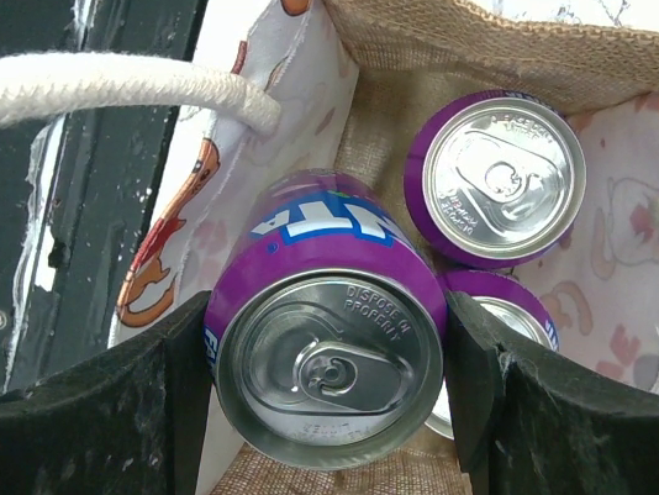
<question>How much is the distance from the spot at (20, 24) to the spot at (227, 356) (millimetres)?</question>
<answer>288</answer>
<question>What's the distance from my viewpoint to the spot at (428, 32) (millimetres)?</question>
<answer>136</answer>
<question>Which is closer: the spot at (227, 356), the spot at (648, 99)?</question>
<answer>spot at (227, 356)</answer>
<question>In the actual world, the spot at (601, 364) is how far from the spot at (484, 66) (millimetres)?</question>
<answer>122</answer>
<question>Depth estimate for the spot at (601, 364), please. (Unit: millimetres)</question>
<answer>182</answer>
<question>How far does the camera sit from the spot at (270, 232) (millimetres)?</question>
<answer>123</answer>
